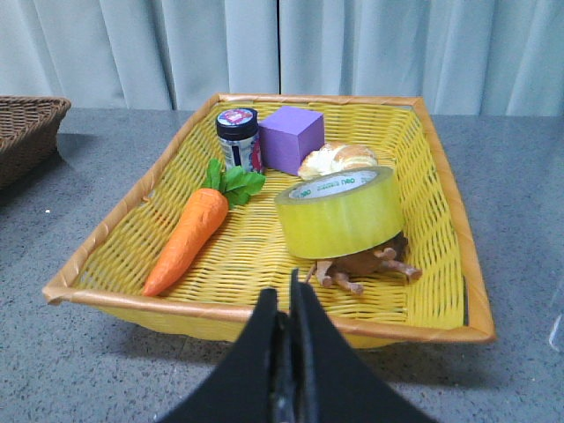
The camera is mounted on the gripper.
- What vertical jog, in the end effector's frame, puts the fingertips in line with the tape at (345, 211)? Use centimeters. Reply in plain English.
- The up/down move of the end effector in its own frame that lines it up with the tape at (345, 211) is 5.7 cm down.
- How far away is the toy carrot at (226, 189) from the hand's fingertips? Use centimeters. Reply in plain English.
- Estimated at 36.5 cm.
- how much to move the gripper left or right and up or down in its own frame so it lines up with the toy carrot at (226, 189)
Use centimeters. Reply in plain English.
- Shift 6.4 cm to the left and 8.3 cm down.
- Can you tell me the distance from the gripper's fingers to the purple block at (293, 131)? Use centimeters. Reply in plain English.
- Something like 40.1 cm.
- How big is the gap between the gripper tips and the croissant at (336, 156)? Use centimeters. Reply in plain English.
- roughly 38.4 cm
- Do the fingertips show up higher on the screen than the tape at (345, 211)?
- No.
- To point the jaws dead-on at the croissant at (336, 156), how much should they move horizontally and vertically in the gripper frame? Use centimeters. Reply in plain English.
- The alignment correction needed for the croissant at (336, 156) in the gripper's frame is 5.8 cm to the right and 5.3 cm down.
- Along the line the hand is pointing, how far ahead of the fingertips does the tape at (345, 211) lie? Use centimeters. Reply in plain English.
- 22.1 cm along the approach axis.
